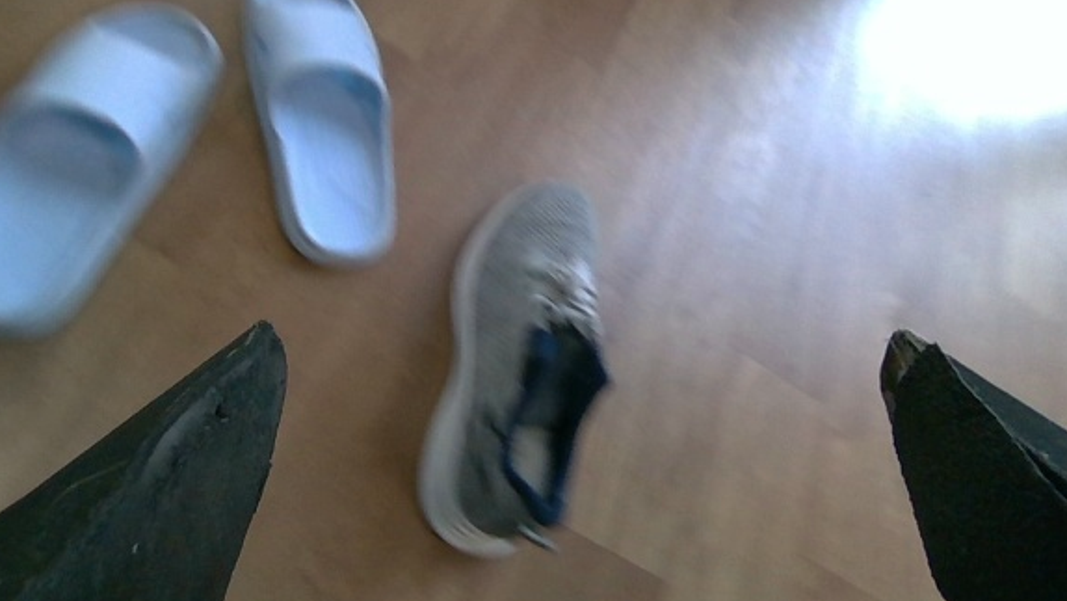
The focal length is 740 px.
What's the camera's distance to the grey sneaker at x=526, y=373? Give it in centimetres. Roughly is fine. 46 cm.
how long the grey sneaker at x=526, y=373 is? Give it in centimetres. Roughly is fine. 26 cm.
